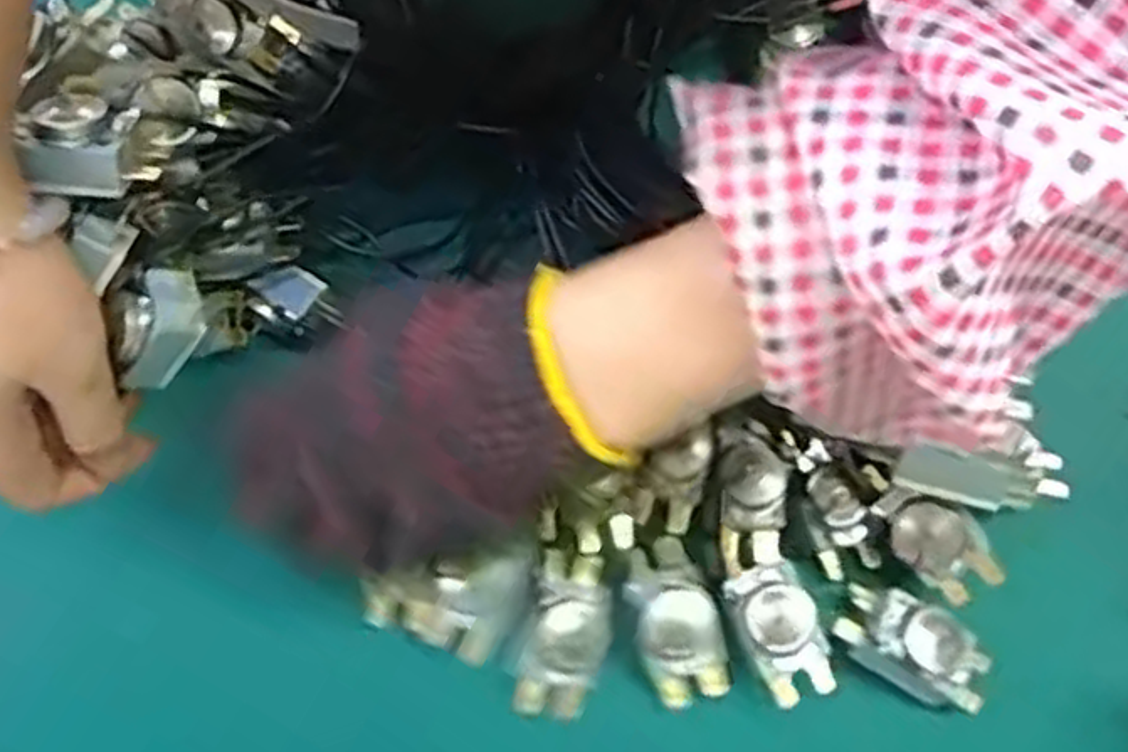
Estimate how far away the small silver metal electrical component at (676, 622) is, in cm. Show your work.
Edges: (654, 541), (693, 701)
Physical size ≈ 6.2 cm
Size in the image = √((693 − 654)² + (701 − 541)²) = 165 px
Focal length ≈ 1090 px
Depth = focal length × physical size / size in the image = 1090 × 6.2 / 165 = 41.0 cm
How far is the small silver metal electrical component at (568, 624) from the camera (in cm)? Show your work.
Edges: (590, 555), (548, 718)
Physical size ≈ 6.3 cm
Size in the image = √((590 − 548)² + (718 − 555)²) = 168 px
Depth = focal length × physical size / size in the image = 1090 × 6.3 / 168 = 40.9 cm
